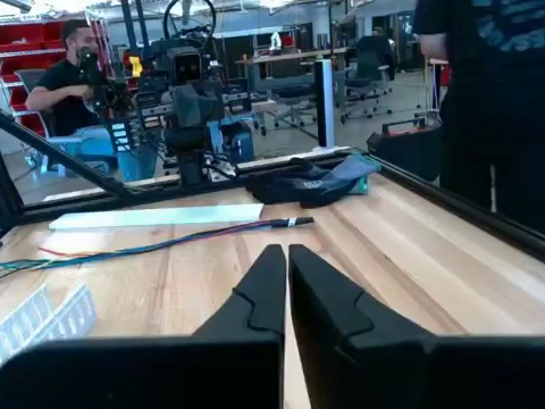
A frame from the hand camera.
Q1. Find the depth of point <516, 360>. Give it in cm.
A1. Its depth is about 3.7 centimeters.

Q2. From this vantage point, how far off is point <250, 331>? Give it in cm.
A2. Maybe 6.0 centimeters.

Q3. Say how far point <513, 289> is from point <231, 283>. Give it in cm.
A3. Just about 29.3 centimeters.

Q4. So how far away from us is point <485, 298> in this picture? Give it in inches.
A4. 14.3 inches from the camera.

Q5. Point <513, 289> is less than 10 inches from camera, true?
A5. no

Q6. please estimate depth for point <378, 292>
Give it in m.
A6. Around 0.387 meters.

